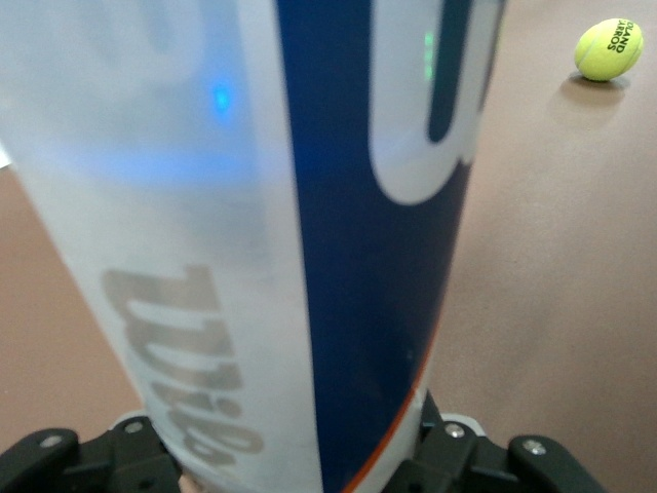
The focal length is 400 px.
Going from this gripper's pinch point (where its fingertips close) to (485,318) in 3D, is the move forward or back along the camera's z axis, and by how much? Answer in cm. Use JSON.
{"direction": "forward", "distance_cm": 7.8}

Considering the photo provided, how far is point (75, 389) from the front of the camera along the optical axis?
0.215m

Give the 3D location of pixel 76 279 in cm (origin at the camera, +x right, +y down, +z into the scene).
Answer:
(-17.9, 2.0, 27.7)

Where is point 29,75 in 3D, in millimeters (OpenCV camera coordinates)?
(-41, -24, 54)

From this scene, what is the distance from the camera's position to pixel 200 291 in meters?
0.067

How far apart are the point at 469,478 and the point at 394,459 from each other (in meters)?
0.020

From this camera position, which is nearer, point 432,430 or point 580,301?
point 432,430

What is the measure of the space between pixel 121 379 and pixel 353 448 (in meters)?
0.177

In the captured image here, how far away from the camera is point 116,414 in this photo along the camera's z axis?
20.4 centimetres

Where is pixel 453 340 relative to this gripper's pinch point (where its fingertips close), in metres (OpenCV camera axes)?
(0.081, -0.010, 0.067)

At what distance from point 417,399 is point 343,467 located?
2.6cm

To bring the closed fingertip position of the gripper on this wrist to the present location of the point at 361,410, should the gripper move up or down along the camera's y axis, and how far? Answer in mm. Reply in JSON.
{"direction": "up", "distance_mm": 27}

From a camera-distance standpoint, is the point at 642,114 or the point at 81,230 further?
the point at 642,114

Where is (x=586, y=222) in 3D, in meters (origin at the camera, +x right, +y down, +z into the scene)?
(0.198, -0.022, 0.307)

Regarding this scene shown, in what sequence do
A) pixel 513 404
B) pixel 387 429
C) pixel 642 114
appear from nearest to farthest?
1. pixel 387 429
2. pixel 513 404
3. pixel 642 114

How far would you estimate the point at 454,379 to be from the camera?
0.699 ft

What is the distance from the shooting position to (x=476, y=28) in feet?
0.214

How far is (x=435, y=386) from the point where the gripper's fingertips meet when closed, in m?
0.081

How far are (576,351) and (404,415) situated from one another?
17.1 centimetres

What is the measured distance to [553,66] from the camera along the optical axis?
1.845ft

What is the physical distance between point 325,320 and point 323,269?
0.034 ft

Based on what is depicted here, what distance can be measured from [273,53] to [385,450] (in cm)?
9.4

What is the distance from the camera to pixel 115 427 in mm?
110

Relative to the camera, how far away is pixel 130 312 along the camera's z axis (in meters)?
0.073

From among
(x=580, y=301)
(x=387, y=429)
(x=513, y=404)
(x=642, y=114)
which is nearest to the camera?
(x=387, y=429)

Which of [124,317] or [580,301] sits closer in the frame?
[124,317]

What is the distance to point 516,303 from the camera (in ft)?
0.820
